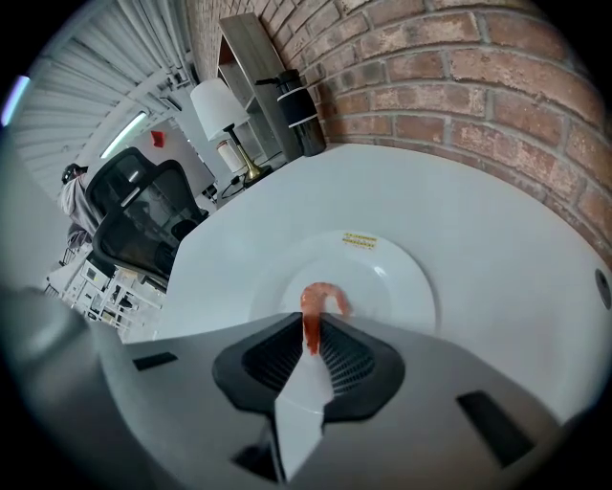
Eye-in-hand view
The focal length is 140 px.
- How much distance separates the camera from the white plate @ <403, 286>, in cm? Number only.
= 9.7
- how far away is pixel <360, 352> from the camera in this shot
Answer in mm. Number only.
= 62
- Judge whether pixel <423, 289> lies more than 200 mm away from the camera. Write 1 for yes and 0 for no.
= 0
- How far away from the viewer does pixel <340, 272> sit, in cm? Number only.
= 12.9
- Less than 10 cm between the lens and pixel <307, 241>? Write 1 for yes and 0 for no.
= 0
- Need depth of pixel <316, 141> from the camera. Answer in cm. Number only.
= 36.3
